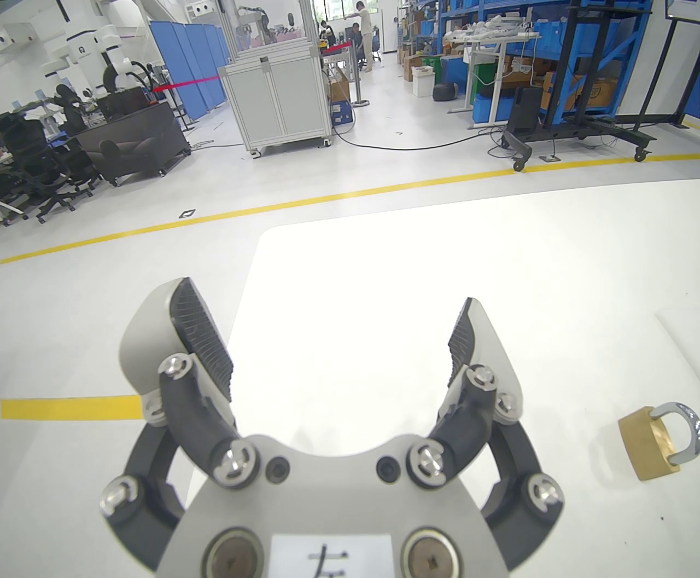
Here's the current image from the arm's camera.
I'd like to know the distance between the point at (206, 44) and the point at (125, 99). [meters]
4.82

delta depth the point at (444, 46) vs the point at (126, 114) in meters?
0.85

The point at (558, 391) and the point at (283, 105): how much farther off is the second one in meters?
2.44

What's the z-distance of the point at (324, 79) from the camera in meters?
2.66

